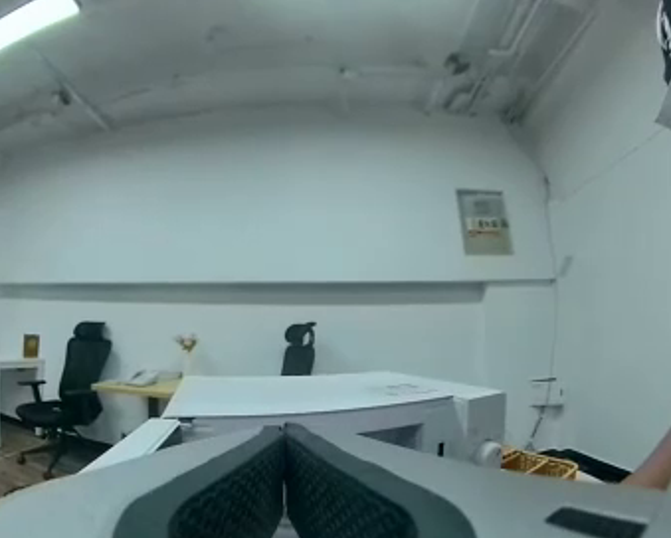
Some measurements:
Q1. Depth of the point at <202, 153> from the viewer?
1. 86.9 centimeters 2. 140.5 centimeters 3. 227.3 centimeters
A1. 3. 227.3 centimeters

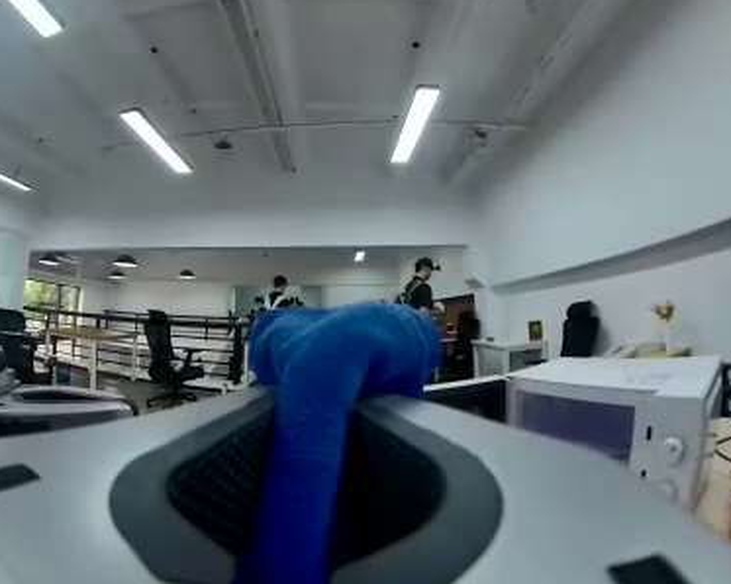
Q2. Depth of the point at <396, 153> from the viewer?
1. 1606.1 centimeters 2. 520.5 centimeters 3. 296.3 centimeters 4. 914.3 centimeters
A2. 3. 296.3 centimeters

